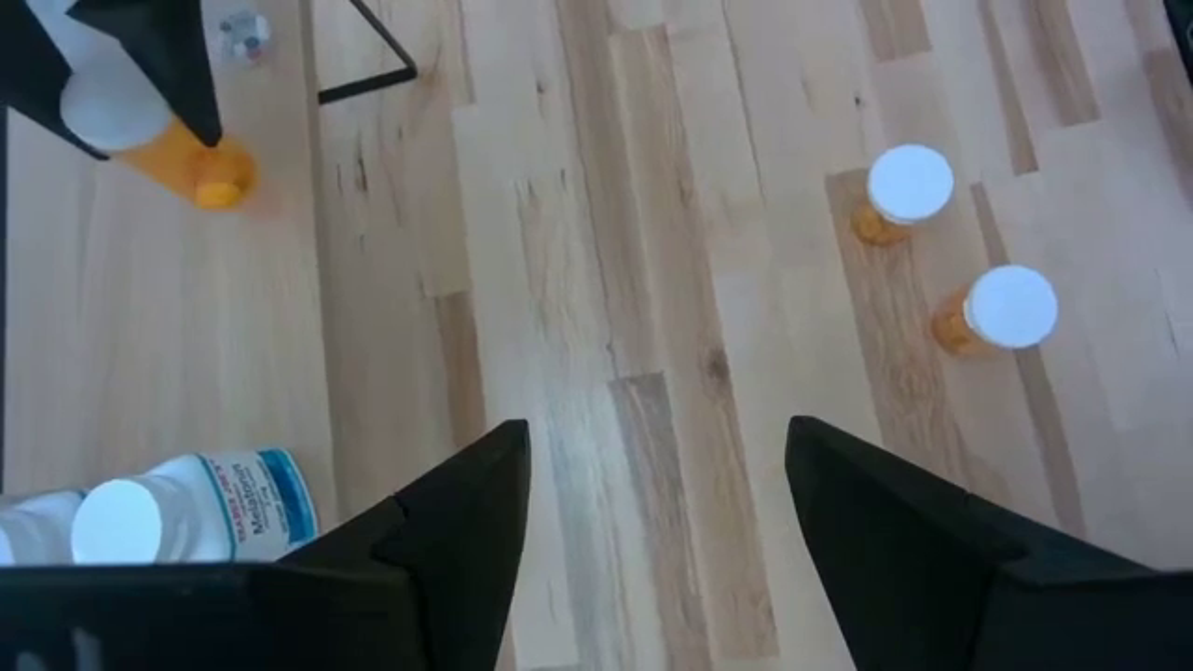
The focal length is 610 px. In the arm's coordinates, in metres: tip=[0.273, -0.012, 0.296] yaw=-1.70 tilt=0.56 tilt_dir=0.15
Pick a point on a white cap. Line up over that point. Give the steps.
White cap: at (1013, 306)
Going straight down, the gripper lands at: (699, 455)
Gap right in the image ≈ 0.171 m
Gap up in the image ≈ 0.078 m
Image right, in the arm's axes = (cos(yaw), sin(yaw)) = (cos(-1.70), sin(-1.70)) = (-0.129, -0.992)
Image up, in the arm's axes = (-sin(yaw), cos(yaw)) = (0.992, -0.129)
Move = gap right · image right + gap up · image up = 0.171 · (-0.129, -0.992) + 0.078 · (0.992, -0.129) = (0.055, -0.180) m
Target = tip + move = (0.273, -0.012) + (0.055, -0.180) = (0.328, -0.192) m
Distance to move = √(0.055² + (-0.180)²) = 0.188 m
Lined up before moving (within 0.02 m)? 0.188 ≥ 0.02, so no
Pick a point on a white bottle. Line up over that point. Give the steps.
White bottle: at (220, 506)
Going straight down, the gripper lands at: (699, 455)
Gap right in the image ≈ -0.181 m
Gap up in the image ≈ -0.019 m
Image right, in the arm's axes = (cos(yaw), sin(yaw)) = (cos(-1.70), sin(-1.70)) = (-0.129, -0.992)
Image up, in the arm's axes = (-sin(yaw), cos(yaw)) = (0.992, -0.129)
Move = gap right · image right + gap up · image up = -0.181 · (-0.129, -0.992) + (-0.019) · (0.992, -0.129) = (0.005, 0.182) m
Target = tip + move = (0.273, -0.012) + (0.005, 0.182) = (0.278, 0.170) m
Distance to move = √(0.005² + 0.182²) = 0.182 m
Lined up before moving (within 0.02 m)? 0.182 ≥ 0.02, so no
